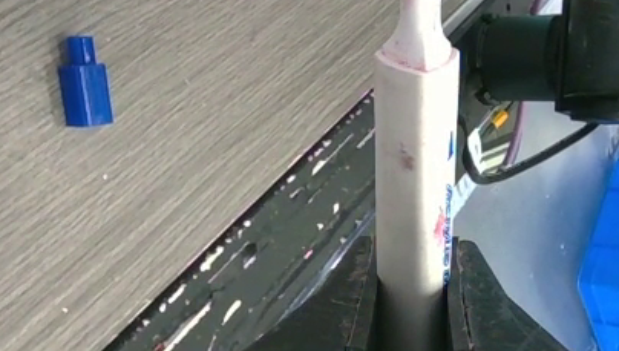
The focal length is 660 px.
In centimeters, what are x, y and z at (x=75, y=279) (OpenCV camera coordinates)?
(-8.8, 4.0, 27.1)

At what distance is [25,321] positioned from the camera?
0.258 metres

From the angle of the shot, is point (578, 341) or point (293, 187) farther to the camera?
point (578, 341)

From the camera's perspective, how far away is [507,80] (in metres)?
0.456

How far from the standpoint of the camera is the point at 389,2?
409mm

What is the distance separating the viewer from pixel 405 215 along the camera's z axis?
10.2 centimetres

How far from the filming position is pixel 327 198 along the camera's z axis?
378 millimetres

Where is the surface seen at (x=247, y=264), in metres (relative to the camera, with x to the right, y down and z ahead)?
(-0.029, 0.044, 0.337)

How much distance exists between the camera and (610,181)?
74.5cm

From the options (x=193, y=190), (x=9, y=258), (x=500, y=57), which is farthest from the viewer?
(x=500, y=57)

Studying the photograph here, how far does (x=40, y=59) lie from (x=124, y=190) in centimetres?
6.0

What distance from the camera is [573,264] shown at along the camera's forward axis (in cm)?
68.4

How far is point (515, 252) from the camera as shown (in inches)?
22.42

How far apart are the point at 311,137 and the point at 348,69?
0.164 ft

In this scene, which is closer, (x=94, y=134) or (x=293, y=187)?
(x=94, y=134)

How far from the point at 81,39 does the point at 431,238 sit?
0.193 m

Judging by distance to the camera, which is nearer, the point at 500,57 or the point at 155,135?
the point at 155,135

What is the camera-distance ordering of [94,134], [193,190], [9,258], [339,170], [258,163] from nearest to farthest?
[9,258] < [94,134] < [193,190] < [258,163] < [339,170]

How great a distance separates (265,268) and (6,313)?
0.410ft

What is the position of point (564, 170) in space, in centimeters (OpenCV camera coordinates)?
(26.0, -0.5, 64.5)

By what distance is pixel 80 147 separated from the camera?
0.270 metres

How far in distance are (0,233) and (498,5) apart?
0.388 metres

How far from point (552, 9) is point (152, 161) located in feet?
1.450
